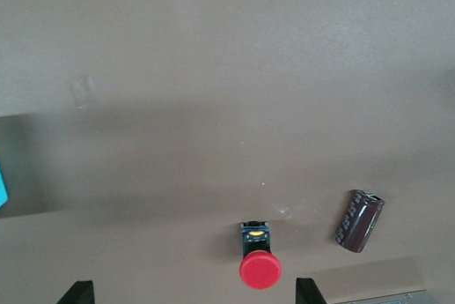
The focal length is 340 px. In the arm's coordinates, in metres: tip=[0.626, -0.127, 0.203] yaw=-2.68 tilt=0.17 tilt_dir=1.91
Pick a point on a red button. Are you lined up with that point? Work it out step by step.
Red button: pixel (260, 270)
Where the gripper would land: (212, 167)
Error right in the picture ≈ 0.045 m
Error up in the picture ≈ -0.077 m
Picture right, in the arm's axes = (cos(yaw), sin(yaw)) = (cos(-2.68), sin(-2.68)) = (-0.895, -0.445)
Picture up, in the arm's axes = (-sin(yaw), cos(yaw)) = (0.445, -0.895)
Move = error right × picture right + error up × picture up = 0.045 × (-0.895, -0.445) + (-0.077) × (0.445, -0.895) = (-0.075, 0.049) m
Target = tip + move = (0.626, -0.127) + (-0.075, 0.049) = (0.551, -0.078) m
Length of the move = √((-0.075)² + 0.049²) = 0.090 m
Lined up (within 0.02 m)? 0.090 ≥ 0.02, so no
